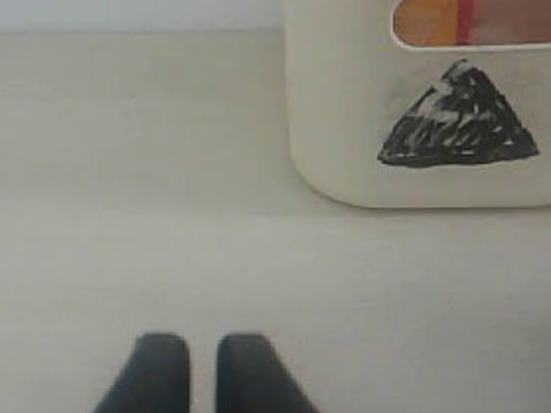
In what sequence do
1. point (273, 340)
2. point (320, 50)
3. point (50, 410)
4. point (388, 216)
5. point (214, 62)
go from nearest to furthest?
point (50, 410)
point (273, 340)
point (320, 50)
point (388, 216)
point (214, 62)

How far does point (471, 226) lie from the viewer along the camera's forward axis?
0.48 m

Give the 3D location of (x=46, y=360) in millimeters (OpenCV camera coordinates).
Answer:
(-95, 64, 401)

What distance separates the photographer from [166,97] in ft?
1.97

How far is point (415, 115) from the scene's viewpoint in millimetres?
452

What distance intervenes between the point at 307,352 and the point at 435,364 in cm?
5.2

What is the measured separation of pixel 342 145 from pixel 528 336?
12.3cm

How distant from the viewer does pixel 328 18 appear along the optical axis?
0.43 metres

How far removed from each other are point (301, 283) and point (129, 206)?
0.357 ft

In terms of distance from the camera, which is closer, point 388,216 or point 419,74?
point 419,74

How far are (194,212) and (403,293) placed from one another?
11.8 centimetres

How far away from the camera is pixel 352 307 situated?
0.43 meters

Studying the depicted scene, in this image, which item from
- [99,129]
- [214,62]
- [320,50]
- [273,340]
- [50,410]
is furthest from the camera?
[214,62]

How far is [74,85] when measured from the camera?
0.62 meters

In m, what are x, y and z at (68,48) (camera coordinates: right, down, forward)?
(-0.144, -0.110, 0.666)

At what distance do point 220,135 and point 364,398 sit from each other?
0.22 meters

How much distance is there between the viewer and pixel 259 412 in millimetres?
95

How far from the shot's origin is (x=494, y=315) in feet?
1.40

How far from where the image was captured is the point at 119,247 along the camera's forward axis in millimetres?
467

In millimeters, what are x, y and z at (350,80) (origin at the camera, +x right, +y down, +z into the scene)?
(34, -58, 445)

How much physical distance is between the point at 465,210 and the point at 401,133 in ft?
0.20

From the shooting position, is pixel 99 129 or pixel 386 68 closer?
pixel 386 68
